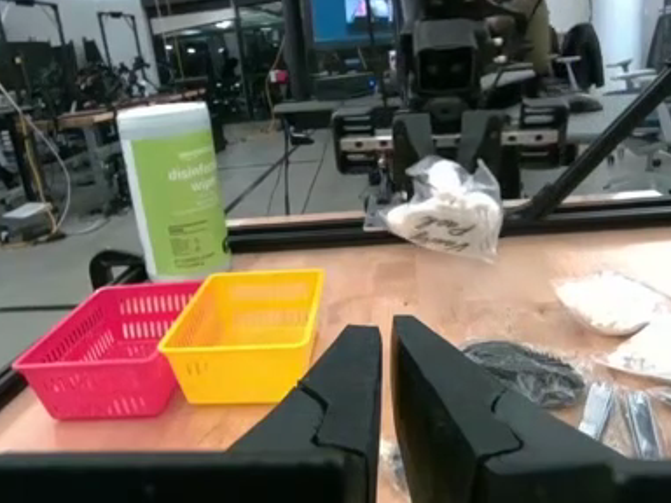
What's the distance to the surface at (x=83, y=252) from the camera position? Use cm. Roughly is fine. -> 388 cm
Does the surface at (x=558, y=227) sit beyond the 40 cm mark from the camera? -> yes
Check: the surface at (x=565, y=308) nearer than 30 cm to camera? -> no
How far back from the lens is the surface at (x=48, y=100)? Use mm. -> 4231 mm
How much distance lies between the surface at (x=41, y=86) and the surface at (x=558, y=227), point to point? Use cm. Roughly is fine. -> 442 cm
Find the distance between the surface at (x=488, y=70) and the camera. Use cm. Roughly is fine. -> 46 cm
